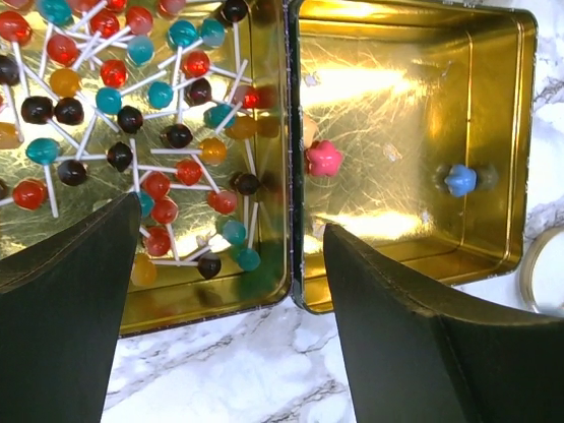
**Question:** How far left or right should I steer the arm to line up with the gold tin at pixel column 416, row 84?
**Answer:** 12.9 centimetres right

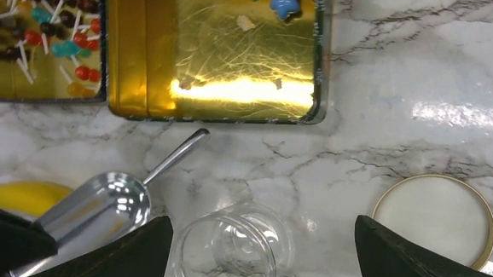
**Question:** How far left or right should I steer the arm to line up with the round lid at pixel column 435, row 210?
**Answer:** 12.8 centimetres right

